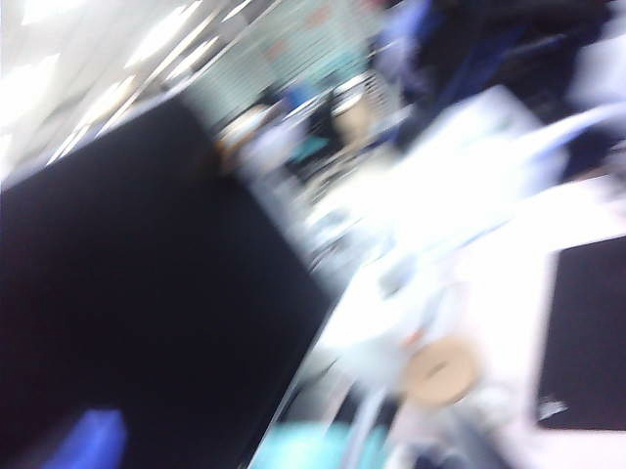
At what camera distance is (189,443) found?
14.75 inches

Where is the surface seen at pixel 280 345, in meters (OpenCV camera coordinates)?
(-0.044, 0.118, 0.478)

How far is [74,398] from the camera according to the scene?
32.4 centimetres

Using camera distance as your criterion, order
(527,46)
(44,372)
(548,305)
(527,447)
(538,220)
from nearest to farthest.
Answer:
1. (527,46)
2. (44,372)
3. (527,447)
4. (548,305)
5. (538,220)

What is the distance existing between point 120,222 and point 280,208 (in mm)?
196

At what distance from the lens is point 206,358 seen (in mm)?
410

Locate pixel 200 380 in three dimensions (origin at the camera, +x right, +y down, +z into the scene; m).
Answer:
(-0.109, 0.130, 0.399)

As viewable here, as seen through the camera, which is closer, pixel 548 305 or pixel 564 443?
pixel 564 443

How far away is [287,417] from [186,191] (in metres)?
0.392

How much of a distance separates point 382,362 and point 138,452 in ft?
1.113

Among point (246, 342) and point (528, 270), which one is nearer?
point (246, 342)

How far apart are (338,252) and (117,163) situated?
434mm

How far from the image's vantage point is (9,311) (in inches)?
12.21

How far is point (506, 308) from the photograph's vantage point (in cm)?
64.7

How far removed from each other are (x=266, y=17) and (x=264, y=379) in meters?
3.712

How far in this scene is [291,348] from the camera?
0.490 meters

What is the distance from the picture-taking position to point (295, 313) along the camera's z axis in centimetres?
50.9

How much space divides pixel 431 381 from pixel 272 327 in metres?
0.190

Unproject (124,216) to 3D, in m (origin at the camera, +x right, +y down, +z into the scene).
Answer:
(-0.173, -0.017, 0.392)

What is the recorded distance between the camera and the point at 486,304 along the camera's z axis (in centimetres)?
67.8

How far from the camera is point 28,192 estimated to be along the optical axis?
0.342 m

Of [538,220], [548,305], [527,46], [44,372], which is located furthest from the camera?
[538,220]

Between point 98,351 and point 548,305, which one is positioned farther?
point 548,305
